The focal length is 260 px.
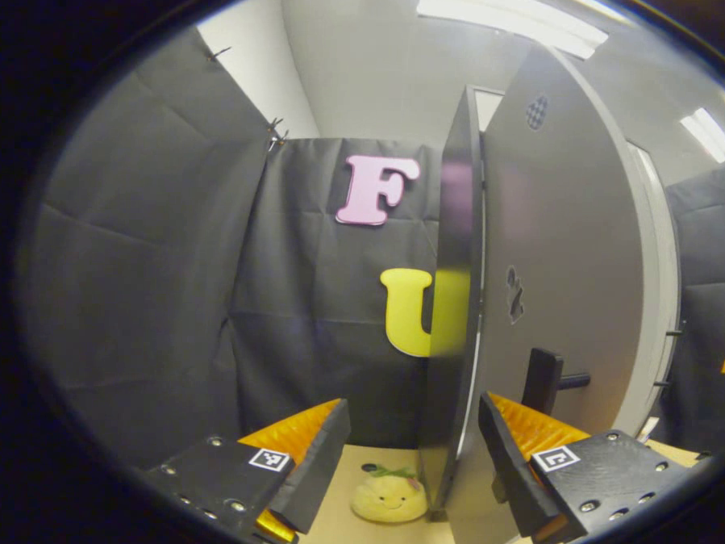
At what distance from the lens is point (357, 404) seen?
0.785m

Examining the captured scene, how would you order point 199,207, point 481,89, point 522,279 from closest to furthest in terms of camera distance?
point 522,279
point 481,89
point 199,207

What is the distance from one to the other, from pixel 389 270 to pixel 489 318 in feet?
1.805

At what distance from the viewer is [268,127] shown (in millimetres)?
925

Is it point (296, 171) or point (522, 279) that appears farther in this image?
point (296, 171)

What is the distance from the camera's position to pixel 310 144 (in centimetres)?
96.2

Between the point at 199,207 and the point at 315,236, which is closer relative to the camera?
the point at 199,207

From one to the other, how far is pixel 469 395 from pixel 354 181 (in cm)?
87.1

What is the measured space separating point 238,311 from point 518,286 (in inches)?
32.78

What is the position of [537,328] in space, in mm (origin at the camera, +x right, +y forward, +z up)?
(157, 189, -59)

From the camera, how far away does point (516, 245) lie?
9.67 inches

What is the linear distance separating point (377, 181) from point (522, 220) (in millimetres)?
766

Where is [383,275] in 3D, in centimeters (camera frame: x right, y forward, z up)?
(6.8, 83.8, -1.4)

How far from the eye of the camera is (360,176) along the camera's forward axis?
0.922m

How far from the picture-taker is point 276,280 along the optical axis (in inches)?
32.92

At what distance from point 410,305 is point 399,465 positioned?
0.635 metres

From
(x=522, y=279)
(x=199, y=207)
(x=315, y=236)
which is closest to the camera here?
(x=522, y=279)

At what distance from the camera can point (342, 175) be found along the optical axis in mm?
930

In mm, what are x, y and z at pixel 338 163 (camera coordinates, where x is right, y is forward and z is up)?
(-113, 940, 483)

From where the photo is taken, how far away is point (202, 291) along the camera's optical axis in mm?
669

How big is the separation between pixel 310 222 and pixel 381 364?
603 mm

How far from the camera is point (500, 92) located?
35.2cm

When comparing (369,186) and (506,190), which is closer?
(506,190)
